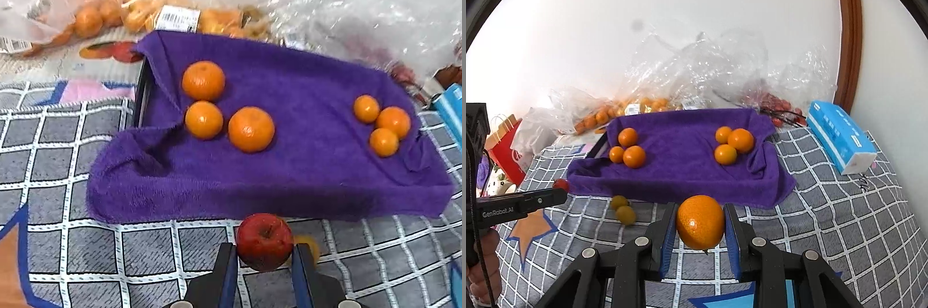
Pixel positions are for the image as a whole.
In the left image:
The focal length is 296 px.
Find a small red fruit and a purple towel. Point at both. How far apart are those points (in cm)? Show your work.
Small red fruit: pixel (263, 241), depth ≈ 11.6 cm
Purple towel: pixel (268, 174), depth ≈ 25.5 cm
Difference in the image plane ≈ 2.8 cm
Depth difference = 25.5 - 11.6 = 13.9 cm
Straight-line distance = √(difference in the image plane² + depth difference²) = √(2.8² + 13.9²) = 14.2 cm
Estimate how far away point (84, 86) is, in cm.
25.0
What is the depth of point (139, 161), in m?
0.186
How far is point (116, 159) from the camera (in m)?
0.173
